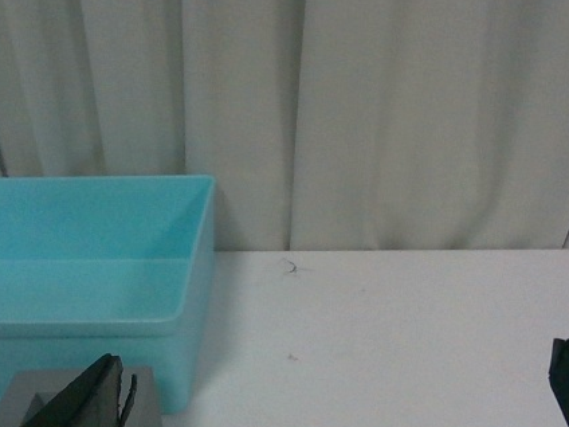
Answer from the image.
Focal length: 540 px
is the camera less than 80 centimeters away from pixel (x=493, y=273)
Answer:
yep
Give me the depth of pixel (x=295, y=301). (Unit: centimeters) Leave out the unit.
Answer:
53.6
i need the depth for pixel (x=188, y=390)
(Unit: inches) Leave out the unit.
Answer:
16.2
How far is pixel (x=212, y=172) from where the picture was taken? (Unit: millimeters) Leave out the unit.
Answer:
563
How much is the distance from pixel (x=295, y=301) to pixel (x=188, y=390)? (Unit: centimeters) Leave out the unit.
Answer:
16.0
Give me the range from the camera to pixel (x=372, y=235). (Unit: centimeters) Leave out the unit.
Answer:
61.2
